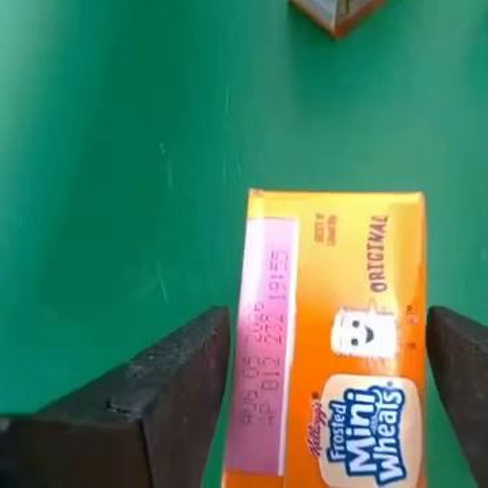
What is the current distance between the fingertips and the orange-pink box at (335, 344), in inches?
~0.7 inches.

